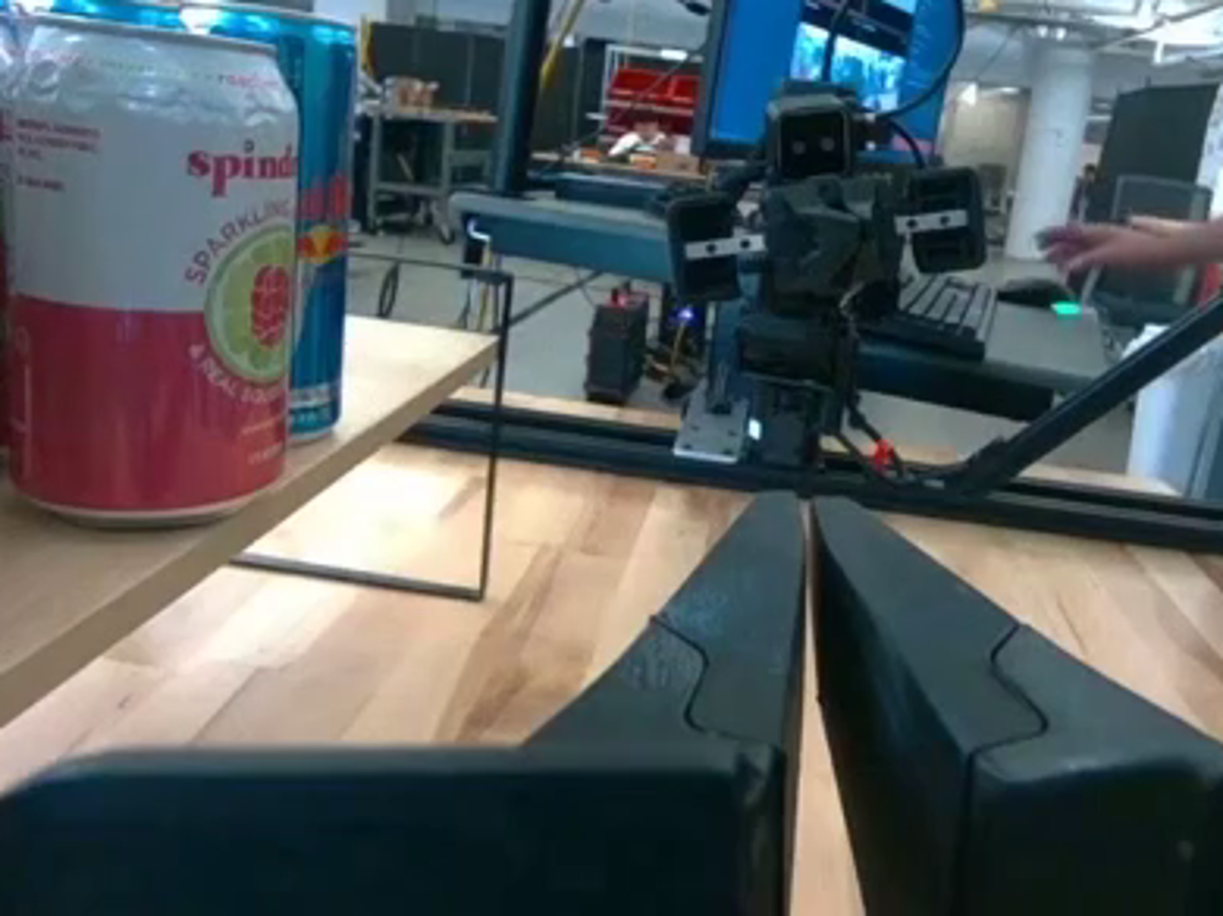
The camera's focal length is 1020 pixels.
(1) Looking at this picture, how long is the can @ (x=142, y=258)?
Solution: 4.6in end to end.
